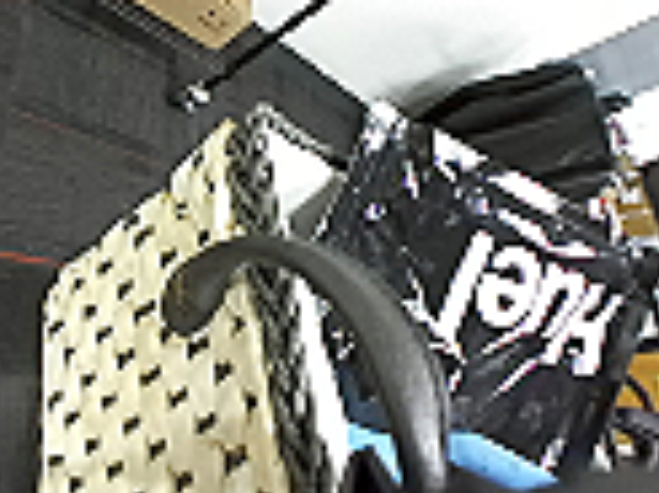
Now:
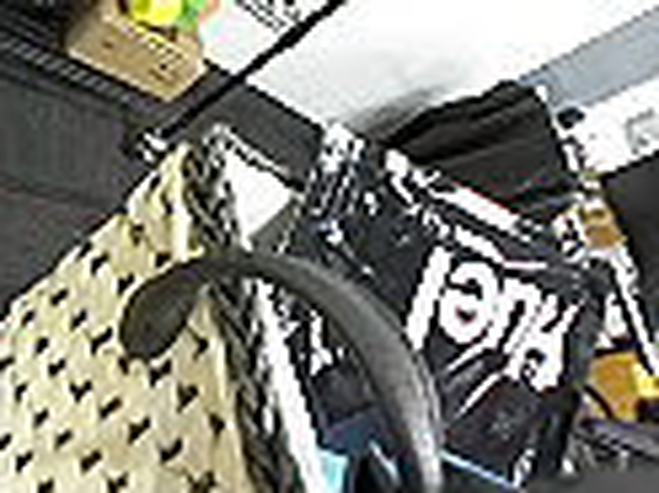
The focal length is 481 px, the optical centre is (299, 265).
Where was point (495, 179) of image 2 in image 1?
[535, 152]
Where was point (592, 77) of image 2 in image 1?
[638, 64]
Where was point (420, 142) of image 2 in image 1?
[459, 115]
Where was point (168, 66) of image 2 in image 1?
[216, 13]
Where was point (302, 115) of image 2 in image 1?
[338, 83]
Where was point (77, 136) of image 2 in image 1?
[124, 81]
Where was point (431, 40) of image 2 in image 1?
[477, 12]
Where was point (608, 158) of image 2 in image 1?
[650, 149]
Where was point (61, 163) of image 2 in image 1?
[108, 104]
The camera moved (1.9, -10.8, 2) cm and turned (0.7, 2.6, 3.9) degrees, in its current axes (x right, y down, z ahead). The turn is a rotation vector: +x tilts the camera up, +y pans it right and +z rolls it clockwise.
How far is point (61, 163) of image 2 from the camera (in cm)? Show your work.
Same point in image 1: (108, 104)
Lens distortion: small
Corrected for the turn = (108, 104) rotated by (-0.7, -2.6, -3.9) degrees = (72, 122)
Parallax in y = 122 - 163 = -41 px
Pixels from centre = 122 - 265 = -143 px
Depth = (focal length × move down - pixels from centre × move ahead) / parallax = (481 × (-10.8) - (-143) × 2) / (-41) = (-5194.8 - (-286)) / (-41) = -4908.8 / (-41) = 119.7 cm
